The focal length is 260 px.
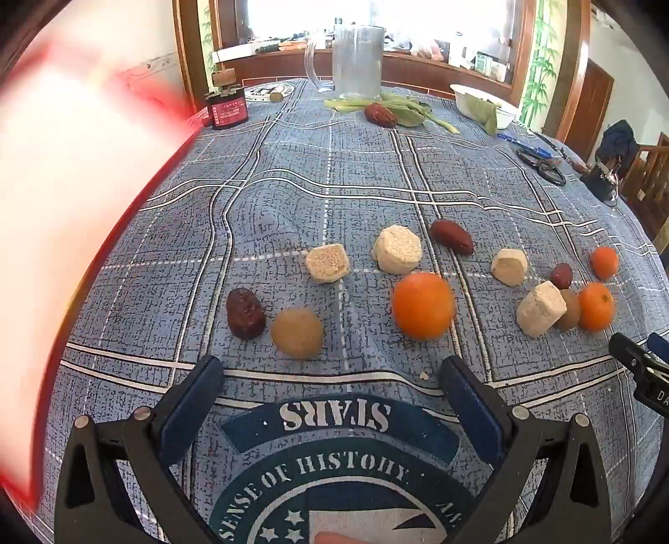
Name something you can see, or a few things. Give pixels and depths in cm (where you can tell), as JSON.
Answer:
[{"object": "glass mug", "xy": [358, 58]}, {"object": "blue plaid tablecloth", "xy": [334, 176], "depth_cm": 20.5}, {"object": "large orange", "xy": [422, 305], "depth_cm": 10.7}, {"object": "tan round fruit", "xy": [297, 333], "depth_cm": 10.6}, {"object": "dark red date", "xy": [246, 313], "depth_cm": 11.7}, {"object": "red jar", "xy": [225, 106], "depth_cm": 27.5}]

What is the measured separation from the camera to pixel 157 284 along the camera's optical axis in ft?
0.455

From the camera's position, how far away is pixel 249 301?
0.120 meters

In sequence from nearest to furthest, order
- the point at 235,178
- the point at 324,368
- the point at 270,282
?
the point at 324,368, the point at 270,282, the point at 235,178

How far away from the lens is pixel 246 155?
0.761 feet

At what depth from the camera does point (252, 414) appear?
0.098m

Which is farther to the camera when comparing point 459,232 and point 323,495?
point 459,232

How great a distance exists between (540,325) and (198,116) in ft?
1.691

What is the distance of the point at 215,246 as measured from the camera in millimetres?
156

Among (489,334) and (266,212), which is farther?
(266,212)

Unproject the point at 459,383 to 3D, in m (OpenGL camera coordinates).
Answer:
(0.050, -0.040, -0.088)

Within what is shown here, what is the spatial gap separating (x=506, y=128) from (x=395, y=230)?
46.3 centimetres

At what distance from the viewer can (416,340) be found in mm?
121

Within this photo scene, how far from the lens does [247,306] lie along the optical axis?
11.8cm

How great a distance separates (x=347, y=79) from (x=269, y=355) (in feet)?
1.308

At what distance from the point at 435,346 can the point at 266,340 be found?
0.083 m

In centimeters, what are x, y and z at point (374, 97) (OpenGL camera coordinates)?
(6.7, 29.3, -32.8)

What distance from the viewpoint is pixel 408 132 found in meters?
0.279
